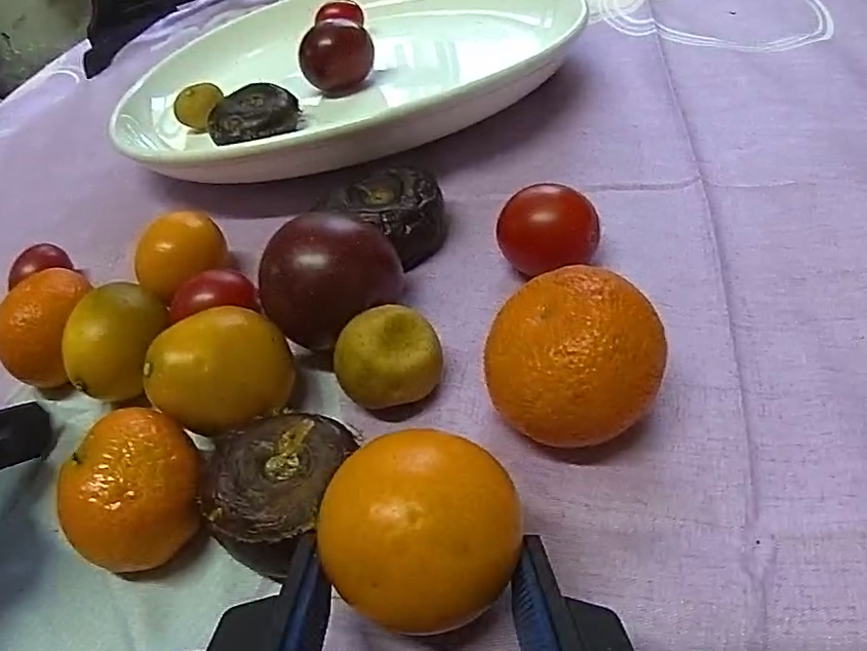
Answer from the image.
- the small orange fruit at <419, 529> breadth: 3.6 centimetres.
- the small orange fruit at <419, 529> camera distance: 10.0 centimetres.
